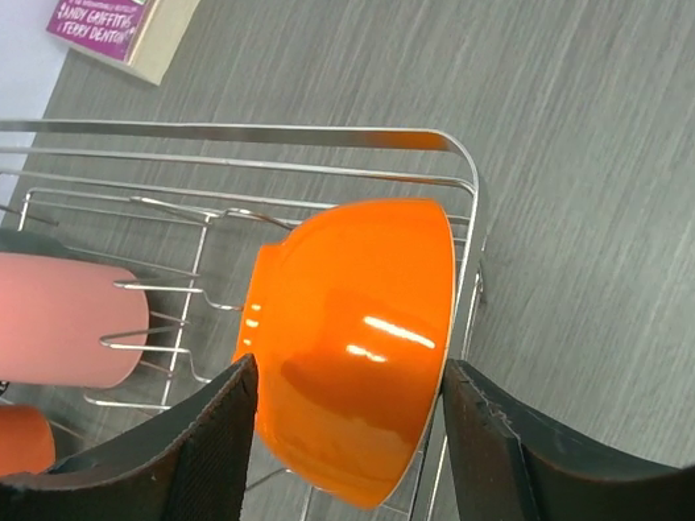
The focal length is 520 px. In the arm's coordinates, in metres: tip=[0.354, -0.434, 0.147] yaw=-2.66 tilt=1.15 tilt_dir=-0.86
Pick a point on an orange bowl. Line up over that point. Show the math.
Orange bowl: at (354, 363)
Going straight down, the gripper lands at: (354, 369)
Error right in the image ≈ 0.002 m
Error up in the image ≈ 0.001 m
Image right, in the arm's axes = (cos(yaw), sin(yaw)) = (cos(-2.66), sin(-2.66)) = (-0.886, -0.463)
Image up, in the arm's axes = (-sin(yaw), cos(yaw)) = (0.463, -0.886)
Move = error right × image right + error up × image up = 0.002 × (-0.886, -0.463) + 0.001 × (0.463, -0.886) = (-0.001, -0.002) m
Goal = tip + move = (0.354, -0.434) + (-0.001, -0.002) = (0.353, -0.436) m
Length of the move = √((-0.001)² + (-0.002)²) = 0.002 m
Lined up before moving (within 0.02 m)? 0.002 < 0.02, so yes
